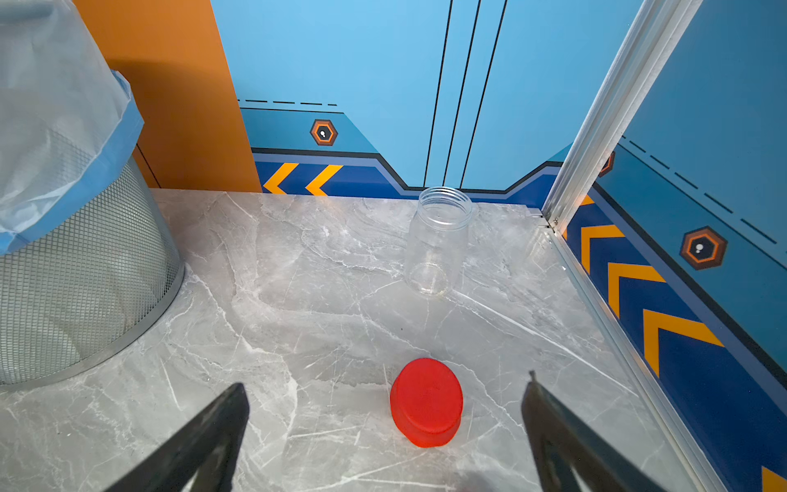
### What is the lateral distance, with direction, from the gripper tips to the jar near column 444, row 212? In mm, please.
Right by 64 mm.

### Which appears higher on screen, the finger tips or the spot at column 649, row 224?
The spot at column 649, row 224.

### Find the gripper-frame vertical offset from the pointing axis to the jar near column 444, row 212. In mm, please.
Down by 25 mm.

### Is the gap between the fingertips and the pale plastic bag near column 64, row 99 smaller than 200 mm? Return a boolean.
False

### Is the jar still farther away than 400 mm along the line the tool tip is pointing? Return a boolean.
False

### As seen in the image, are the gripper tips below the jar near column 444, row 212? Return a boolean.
True.

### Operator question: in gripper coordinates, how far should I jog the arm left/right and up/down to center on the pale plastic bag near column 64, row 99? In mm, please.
Left by 243 mm, up by 84 mm.

